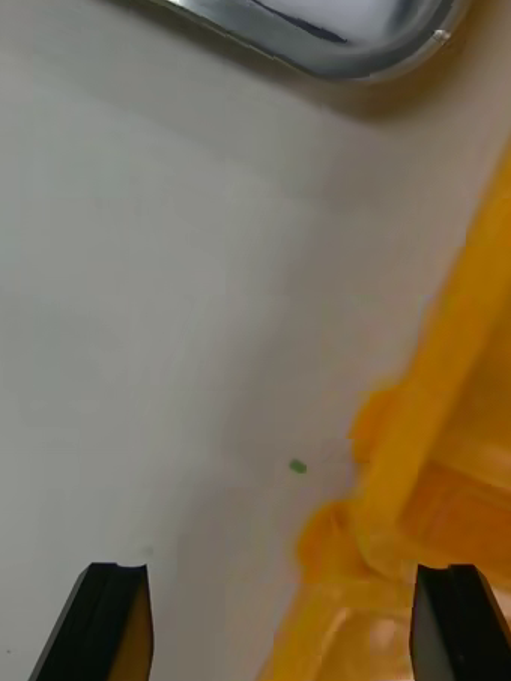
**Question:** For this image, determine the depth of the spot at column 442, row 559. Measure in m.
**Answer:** approximately 0.20 m

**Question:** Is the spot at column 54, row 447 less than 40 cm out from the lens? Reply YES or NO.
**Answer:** YES

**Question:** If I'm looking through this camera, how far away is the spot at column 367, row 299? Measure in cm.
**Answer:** approximately 25 cm

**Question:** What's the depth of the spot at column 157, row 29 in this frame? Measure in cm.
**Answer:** approximately 22 cm

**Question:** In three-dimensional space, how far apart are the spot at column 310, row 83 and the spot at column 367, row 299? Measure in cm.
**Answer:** approximately 9 cm

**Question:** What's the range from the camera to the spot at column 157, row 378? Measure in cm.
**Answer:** approximately 26 cm

